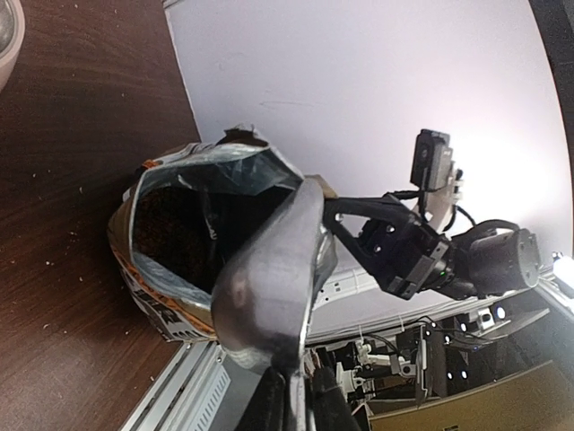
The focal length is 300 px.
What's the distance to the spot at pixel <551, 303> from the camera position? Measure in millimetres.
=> 524 millimeters
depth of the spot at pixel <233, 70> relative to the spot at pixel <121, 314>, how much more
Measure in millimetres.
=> 354 millimeters
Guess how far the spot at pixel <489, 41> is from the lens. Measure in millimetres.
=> 554 millimeters
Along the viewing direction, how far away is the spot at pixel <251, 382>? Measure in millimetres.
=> 552 millimeters
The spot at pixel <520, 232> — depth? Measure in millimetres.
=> 224 millimeters
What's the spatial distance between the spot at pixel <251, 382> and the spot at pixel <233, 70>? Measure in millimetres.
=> 703 millimeters
